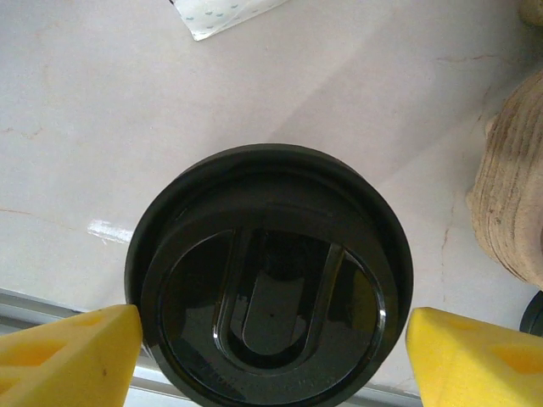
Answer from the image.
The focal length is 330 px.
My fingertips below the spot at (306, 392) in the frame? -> no
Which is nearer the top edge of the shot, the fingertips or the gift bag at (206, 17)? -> the gift bag at (206, 17)
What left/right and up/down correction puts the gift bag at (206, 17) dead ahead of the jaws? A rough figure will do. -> left 37 mm, up 82 mm
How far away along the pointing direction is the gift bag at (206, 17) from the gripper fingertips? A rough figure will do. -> 138 mm
